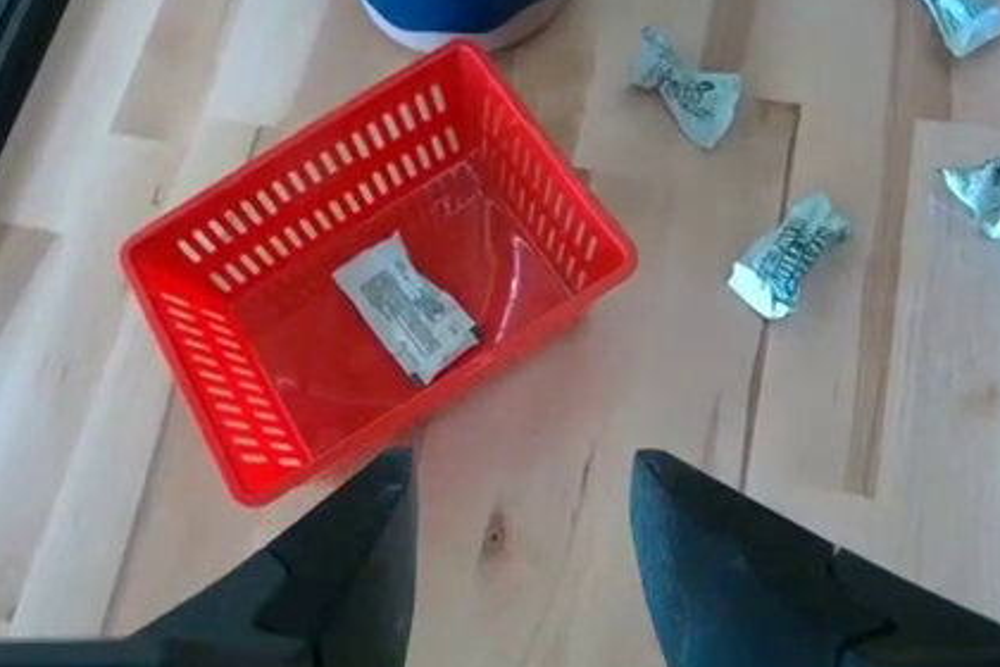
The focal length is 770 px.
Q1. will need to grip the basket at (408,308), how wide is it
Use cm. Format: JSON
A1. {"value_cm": 15}

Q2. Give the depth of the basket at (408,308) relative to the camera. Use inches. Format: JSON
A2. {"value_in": 12}

